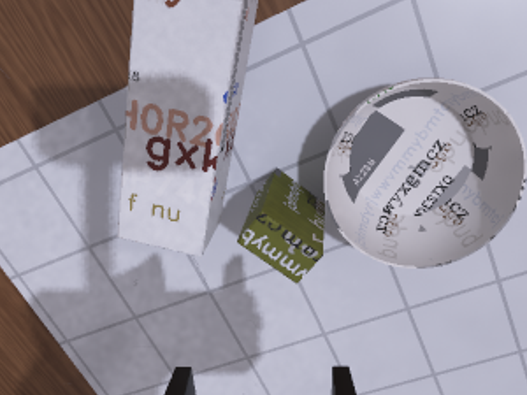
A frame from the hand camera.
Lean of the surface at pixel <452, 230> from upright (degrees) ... 20
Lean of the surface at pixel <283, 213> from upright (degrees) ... 0
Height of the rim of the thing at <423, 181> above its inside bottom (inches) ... 1.4
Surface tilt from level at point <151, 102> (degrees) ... 0
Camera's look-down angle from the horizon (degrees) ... 68
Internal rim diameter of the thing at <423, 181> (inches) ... 3.4
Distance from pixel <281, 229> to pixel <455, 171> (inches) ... 4.1
